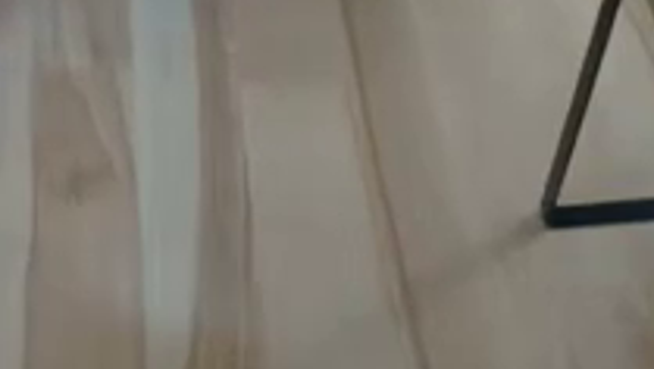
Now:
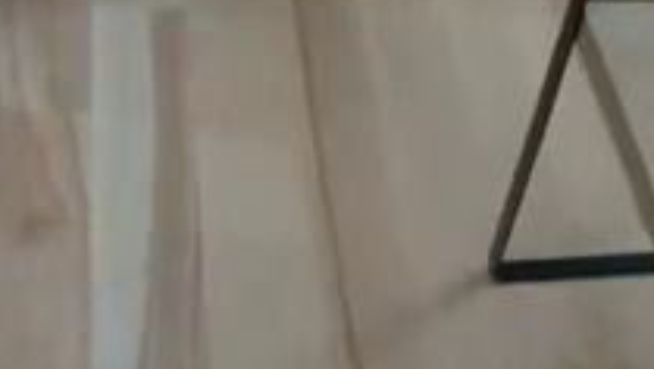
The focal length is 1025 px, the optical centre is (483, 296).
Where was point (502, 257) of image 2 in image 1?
[555, 203]
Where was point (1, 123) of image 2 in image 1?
[45, 83]
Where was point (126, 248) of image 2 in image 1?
[175, 203]
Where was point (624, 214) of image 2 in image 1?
out of view
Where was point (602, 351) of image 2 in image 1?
out of view
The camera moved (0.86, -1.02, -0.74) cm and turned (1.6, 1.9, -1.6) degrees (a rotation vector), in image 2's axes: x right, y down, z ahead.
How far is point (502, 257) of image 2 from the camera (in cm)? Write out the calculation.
In image 1: (555, 203)
Lens distortion: small
Without the rotation = (555, 203) rotated by (-1.6, -1.9, 1.6) degrees = (523, 233)
Shift in y = 233 - 257 = -24 px
Pixels from centre = 233 - 296 = -63 px
Depth = (focal length * move down - pixels from centre * move ahead) / shift = (1025 * (-1.02) - (-63) * (-0.74)) / (-24) = (-1045.5 - 46.62) / (-24) = -1092.12 / (-24) = 45.5 cm
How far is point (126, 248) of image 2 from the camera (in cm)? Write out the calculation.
In image 1: (175, 203)
Lens distortion: small
Without the rotation = (175, 203) rotated by (-1.6, -1.9, 1.6) degrees = (141, 222)
Shift in y = 222 - 248 = -26 px
Pixels from centre = 222 - 296 = -74 px
Depth = (focal length * move down - pixels from centre * move ahead) / shift = (1025 * (-1.02) - (-74) * (-0.74)) / (-26) = (-1045.5 - 54.76) / (-26) = -1100.26 / (-26) = 42.3 cm
